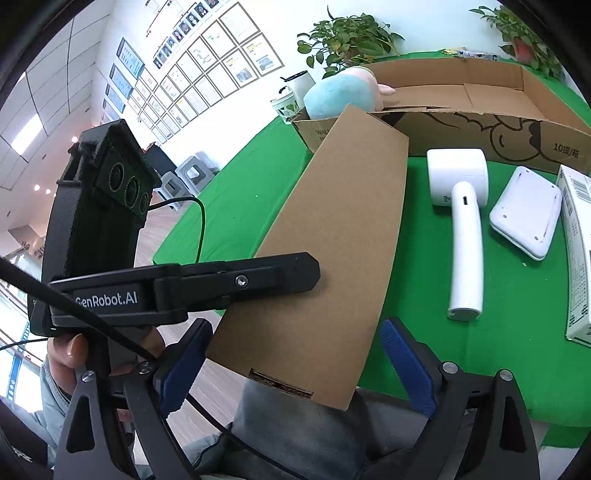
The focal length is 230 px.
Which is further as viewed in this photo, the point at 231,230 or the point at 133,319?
the point at 231,230

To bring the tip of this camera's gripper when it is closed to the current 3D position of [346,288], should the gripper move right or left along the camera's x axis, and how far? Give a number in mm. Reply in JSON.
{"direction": "right", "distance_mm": 26}

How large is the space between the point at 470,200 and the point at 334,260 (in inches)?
4.93

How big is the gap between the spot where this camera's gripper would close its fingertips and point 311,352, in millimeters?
29

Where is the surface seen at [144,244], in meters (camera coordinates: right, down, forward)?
(-2.156, -0.166, 2.738)

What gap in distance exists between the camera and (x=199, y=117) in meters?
1.959

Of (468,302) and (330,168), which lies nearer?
(468,302)

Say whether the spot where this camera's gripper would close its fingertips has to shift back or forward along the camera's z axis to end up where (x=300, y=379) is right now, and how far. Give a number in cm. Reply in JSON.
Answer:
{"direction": "back", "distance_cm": 3.2}

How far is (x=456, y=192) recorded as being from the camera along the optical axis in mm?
146

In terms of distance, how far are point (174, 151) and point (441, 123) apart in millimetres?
3582

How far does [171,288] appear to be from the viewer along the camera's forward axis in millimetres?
69

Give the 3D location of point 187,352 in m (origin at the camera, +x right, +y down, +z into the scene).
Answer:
(-0.043, 0.038, 0.077)

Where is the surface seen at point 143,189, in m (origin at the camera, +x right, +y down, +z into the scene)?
(-0.118, -0.052, 0.142)

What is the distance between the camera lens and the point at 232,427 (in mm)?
299

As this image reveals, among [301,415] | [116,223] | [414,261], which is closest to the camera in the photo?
[116,223]

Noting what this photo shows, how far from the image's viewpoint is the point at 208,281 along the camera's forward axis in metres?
0.084

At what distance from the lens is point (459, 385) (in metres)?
0.053

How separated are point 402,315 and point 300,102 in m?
0.632

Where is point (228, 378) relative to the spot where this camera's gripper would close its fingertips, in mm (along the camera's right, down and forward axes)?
(-337, 569, 851)

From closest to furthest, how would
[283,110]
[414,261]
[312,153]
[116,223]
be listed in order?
[116,223], [414,261], [312,153], [283,110]

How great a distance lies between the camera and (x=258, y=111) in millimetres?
1604

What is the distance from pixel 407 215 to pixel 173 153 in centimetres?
366.1

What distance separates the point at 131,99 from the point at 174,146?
3.680 feet

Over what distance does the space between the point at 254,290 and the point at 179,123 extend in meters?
2.997

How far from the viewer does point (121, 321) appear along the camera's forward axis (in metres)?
0.061

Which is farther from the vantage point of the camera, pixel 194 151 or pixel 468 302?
pixel 194 151

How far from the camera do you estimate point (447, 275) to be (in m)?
0.153
